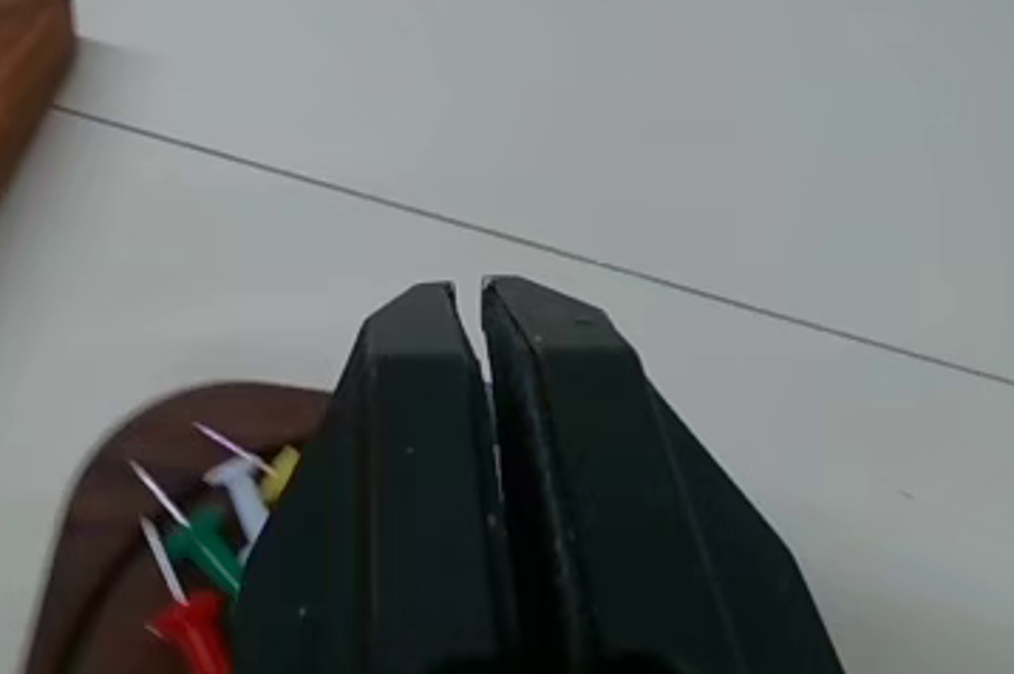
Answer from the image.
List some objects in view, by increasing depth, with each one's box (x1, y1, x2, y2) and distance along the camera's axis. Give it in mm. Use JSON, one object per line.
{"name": "green push pin", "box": [130, 462, 241, 600], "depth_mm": 132}
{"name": "white push pin", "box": [195, 422, 269, 552], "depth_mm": 136}

